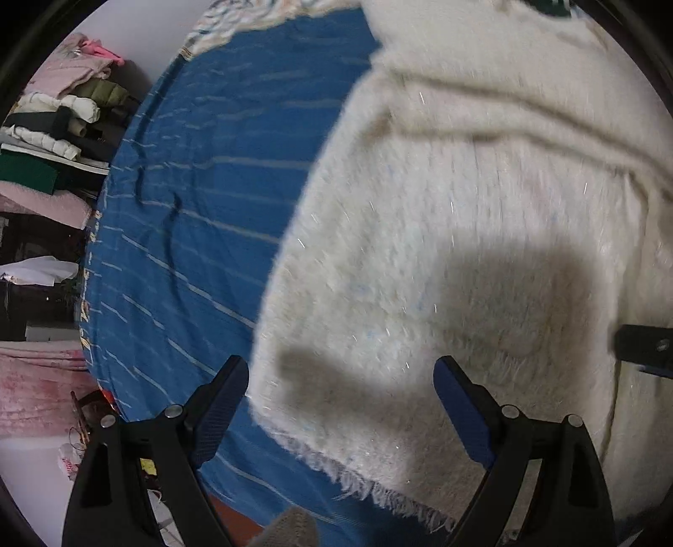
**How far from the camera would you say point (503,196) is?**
Roughly 11.8 centimeters.

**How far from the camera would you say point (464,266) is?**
Roughly 12.4 centimeters.

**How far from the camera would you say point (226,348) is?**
Roughly 18.2 centimeters.

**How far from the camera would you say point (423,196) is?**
Roughly 13.5 centimeters.

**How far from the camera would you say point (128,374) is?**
Roughly 24.2 centimeters.

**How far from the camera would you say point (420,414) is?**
Roughly 12.2 centimeters.

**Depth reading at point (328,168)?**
Roughly 14.9 centimeters.

